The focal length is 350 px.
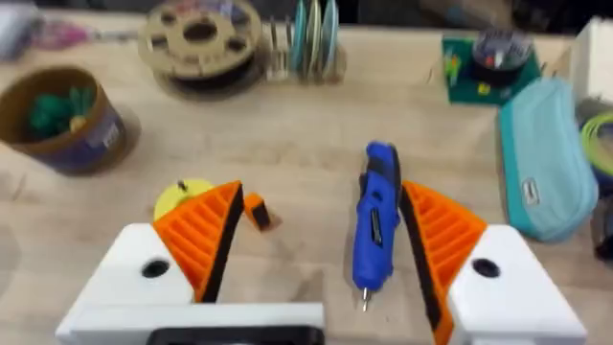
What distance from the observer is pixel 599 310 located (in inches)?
16.54

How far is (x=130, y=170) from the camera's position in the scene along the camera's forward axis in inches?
20.33

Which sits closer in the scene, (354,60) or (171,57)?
(171,57)

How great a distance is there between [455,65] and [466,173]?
190mm

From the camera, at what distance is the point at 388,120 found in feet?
1.833

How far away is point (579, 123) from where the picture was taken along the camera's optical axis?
0.544 metres

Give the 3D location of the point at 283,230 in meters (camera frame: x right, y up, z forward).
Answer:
(-0.036, -0.085, 0.470)

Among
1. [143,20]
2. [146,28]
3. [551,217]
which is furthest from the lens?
[143,20]

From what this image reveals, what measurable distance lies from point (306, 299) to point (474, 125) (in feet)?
1.214

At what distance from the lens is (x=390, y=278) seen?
0.439 meters

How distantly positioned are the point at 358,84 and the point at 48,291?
52.9 centimetres

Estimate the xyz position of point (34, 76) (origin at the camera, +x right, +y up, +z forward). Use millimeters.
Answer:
(-384, 126, 485)

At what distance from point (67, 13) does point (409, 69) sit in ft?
2.211

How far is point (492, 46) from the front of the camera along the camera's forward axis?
1.843 ft

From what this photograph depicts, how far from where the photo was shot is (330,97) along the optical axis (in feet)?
1.915

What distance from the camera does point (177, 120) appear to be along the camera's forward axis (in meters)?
0.561

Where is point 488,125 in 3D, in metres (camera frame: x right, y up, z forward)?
(0.280, 0.066, 0.552)

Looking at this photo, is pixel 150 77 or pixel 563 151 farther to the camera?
pixel 150 77

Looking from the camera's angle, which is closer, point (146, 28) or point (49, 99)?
point (49, 99)

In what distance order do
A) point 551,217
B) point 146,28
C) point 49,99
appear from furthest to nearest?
point 146,28 → point 49,99 → point 551,217

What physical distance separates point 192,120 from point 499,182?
0.475 meters

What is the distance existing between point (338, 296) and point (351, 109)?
29.0 centimetres

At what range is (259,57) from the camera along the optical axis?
2.052ft
